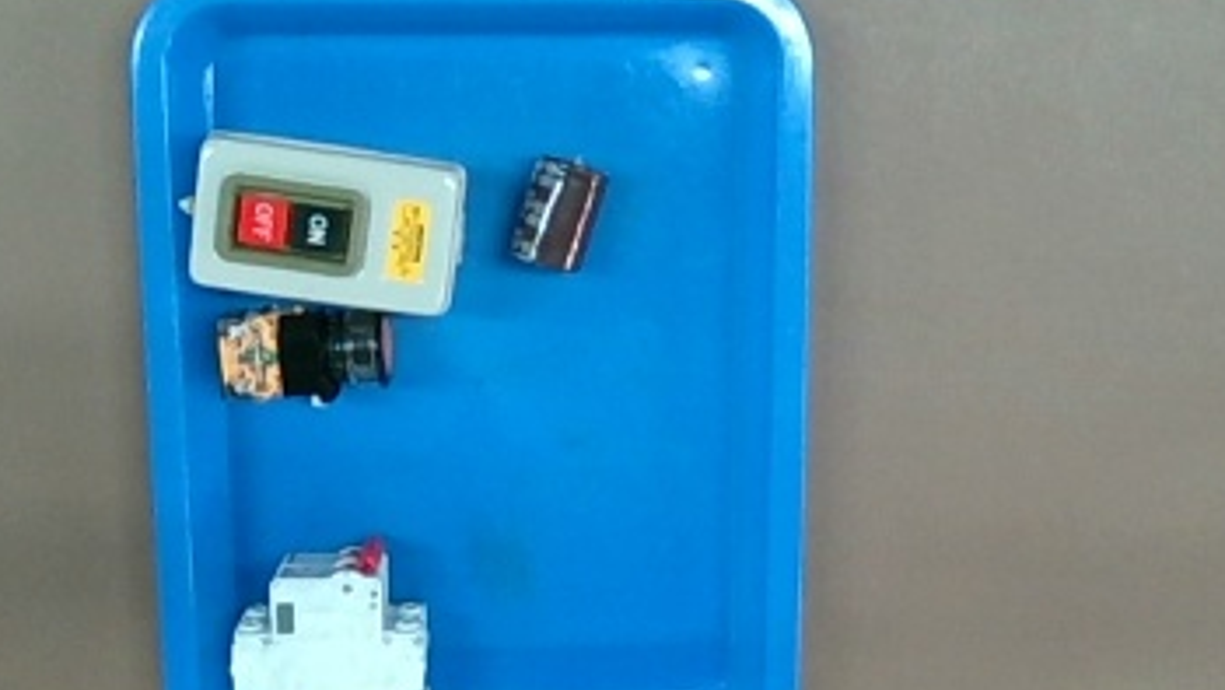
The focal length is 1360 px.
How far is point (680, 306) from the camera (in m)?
0.570
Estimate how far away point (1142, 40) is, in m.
0.558
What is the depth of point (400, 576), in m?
0.586
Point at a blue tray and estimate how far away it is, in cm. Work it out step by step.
Position in the image: (579, 460)
Edge pixels: (148, 376), (803, 376)
Apparent size = 803 - 148 = 655 px
Real size ≈ 26.1 cm
Distance = focal length * real size / apparent size = 1360 * 26.1 / 655 = 54.2 cm
